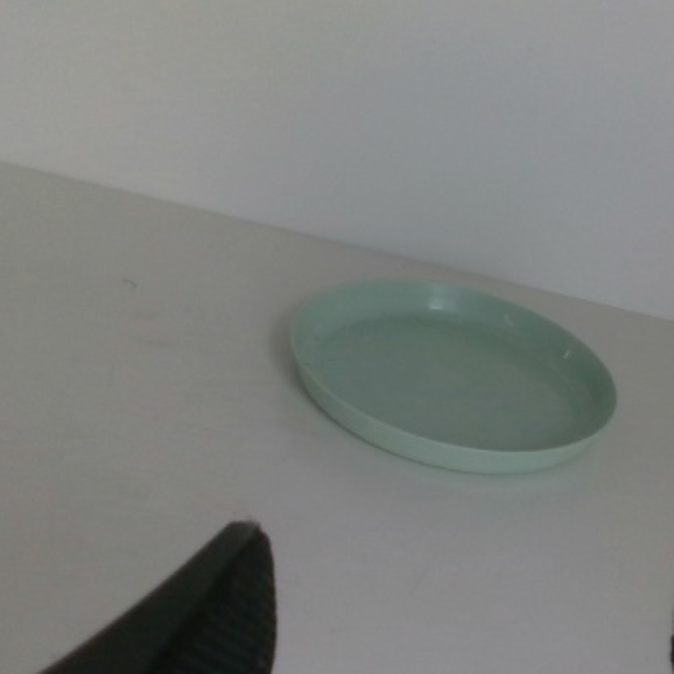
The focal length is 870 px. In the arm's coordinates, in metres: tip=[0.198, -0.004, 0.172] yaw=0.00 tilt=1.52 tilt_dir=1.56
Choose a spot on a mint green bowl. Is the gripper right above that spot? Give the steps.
Mint green bowl: pixel (452, 377)
Where the gripper would land: below the image
Offset right in the image ≈ 0.028 m
Offset up in the image ≈ 0.364 m
Image right, in the arm's axes = (cos(yaw), sin(yaw)) = (cos(0.00), sin(0.00)) = (1.000, 0.000)
Image up, in the arm's axes = (-sin(yaw), cos(yaw)) = (0.000, 1.000)
Move = offset right × image right + offset up × image up = 0.028 × (1.000, 0.000) + 0.364 × (0.000, 1.000) = (0.028, 0.364) m
Goal = tip + move = (0.198, -0.004) + (0.028, 0.364) = (0.226, 0.360) m
Distance to move = √(0.028² + 0.364²) = 0.365 m
Lined up (within 0.02 m)? 0.365 ≥ 0.02, so no
